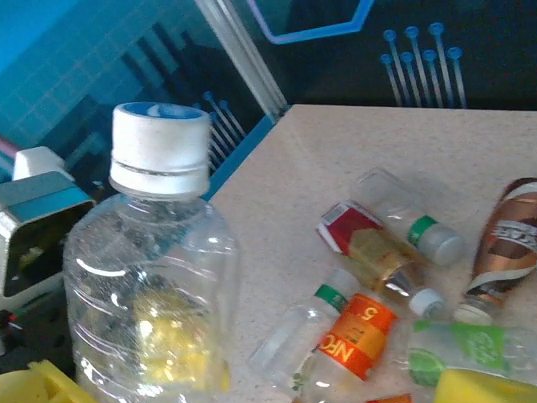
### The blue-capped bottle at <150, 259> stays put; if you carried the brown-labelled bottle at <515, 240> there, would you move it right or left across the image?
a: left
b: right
a: left

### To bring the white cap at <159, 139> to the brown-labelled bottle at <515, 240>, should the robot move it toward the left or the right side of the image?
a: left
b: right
b: right

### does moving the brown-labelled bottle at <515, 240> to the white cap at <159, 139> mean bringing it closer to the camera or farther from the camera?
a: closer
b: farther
a: closer

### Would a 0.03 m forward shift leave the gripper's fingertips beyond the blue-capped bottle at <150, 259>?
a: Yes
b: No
b: No

